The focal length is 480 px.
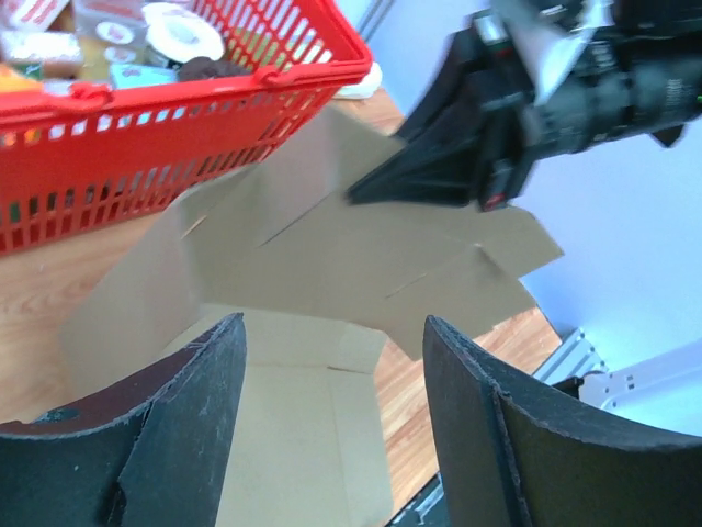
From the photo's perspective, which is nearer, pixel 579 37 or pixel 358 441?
pixel 579 37

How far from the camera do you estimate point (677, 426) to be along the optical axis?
498 millimetres

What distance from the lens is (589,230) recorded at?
809 millimetres

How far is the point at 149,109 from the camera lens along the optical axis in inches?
13.24

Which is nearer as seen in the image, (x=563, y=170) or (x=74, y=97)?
(x=74, y=97)

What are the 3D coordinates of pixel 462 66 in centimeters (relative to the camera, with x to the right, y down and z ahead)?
(5.5, -9.8, 23.7)

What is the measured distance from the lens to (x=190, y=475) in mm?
92

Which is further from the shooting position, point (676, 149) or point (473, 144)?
point (676, 149)

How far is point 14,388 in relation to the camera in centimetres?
40.0

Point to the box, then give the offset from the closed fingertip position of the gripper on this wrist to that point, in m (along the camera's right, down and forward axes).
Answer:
(325, 428), offset (-0.023, 0.161, 0.363)

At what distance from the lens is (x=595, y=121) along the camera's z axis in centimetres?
25.3

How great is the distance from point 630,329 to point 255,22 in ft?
2.484

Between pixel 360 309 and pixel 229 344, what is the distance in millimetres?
392

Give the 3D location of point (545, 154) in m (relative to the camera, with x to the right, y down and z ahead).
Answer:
(0.106, -0.059, 0.261)

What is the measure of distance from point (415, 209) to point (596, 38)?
157mm

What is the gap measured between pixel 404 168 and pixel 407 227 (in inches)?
4.35

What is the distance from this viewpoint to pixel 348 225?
354 mm

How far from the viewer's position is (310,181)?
0.910 feet
